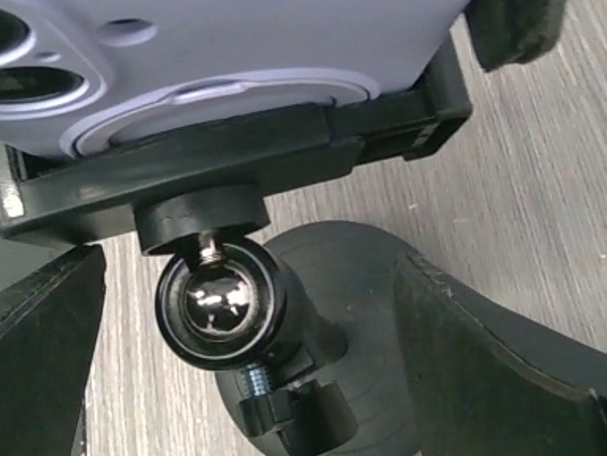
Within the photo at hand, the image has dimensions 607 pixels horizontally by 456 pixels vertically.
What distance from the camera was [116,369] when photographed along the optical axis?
0.999 feet

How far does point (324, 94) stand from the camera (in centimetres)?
10.2

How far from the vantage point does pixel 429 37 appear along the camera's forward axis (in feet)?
0.287

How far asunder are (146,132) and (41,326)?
38 millimetres

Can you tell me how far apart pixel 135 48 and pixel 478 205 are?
248mm

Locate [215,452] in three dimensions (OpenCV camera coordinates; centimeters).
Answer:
(-4.1, 10.2, 28.7)

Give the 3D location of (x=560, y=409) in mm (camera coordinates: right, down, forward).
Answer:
(28, 20, 71)

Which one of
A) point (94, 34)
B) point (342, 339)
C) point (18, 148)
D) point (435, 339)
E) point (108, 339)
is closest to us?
point (94, 34)

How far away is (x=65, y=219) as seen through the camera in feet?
0.358

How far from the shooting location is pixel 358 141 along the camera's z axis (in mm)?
112

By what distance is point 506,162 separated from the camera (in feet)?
0.986

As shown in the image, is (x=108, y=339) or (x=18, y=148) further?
(x=108, y=339)

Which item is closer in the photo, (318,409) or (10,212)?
(10,212)

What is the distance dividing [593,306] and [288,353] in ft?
0.651

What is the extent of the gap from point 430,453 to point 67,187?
84mm

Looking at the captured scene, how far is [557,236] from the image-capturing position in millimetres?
288

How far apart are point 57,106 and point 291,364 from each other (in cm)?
7.1

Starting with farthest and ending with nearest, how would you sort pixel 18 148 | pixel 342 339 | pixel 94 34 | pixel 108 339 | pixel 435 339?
1. pixel 108 339
2. pixel 342 339
3. pixel 435 339
4. pixel 18 148
5. pixel 94 34

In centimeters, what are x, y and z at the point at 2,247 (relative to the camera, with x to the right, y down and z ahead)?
(-16.6, 1.1, 33.0)

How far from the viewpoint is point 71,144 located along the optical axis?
3.92 inches

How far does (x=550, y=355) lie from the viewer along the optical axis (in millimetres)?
87

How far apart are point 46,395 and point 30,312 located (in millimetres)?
18

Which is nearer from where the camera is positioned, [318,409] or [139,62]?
[139,62]
